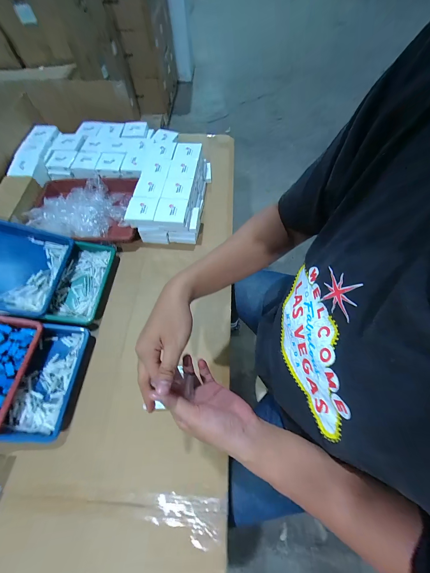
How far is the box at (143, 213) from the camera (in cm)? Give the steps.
Endpoints: (144, 197), (136, 227)
Real span ≈ 8.9 cm
Apparent span = √((144 - 136)² + (227 - 197)²) = 31 px
Focal length ≈ 220 px
Distance from the camera = focal length × real span / apparent span = 220 × 8.9 / 31 = 63.2 cm
